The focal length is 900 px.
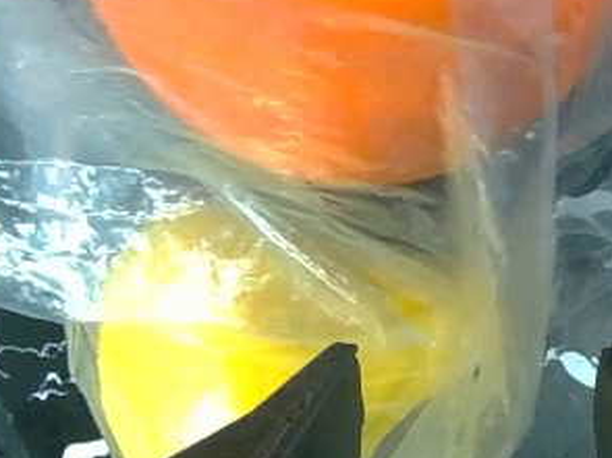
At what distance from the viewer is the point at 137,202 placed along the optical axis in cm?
18.0

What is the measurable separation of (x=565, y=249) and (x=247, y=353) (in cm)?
7.3

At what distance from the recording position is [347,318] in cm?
17.1

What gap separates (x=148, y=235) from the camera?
18.1cm

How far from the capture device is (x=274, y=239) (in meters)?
0.171

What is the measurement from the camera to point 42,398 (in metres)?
0.300

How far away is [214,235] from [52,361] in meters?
0.137

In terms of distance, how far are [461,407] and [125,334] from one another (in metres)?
0.067

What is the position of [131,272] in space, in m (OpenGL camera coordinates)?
(-0.032, -0.008, -0.183)

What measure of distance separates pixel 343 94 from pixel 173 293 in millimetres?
72

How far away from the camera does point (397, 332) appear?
0.560 feet

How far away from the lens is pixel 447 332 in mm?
168

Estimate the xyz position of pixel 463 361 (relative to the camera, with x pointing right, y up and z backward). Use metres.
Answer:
(0.030, -0.025, -0.169)

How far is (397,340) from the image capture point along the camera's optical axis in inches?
6.74

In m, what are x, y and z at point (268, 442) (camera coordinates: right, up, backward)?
(-0.004, -0.023, -0.101)

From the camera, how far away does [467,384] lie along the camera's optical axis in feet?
0.560
